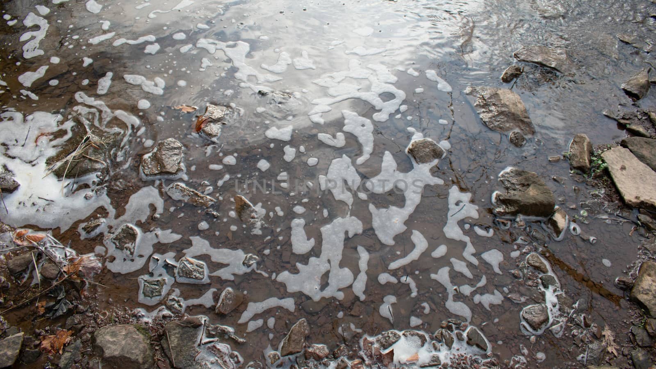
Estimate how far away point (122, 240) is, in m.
2.791
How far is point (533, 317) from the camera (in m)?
2.459
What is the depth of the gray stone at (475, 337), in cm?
237.7
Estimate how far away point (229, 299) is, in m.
2.518
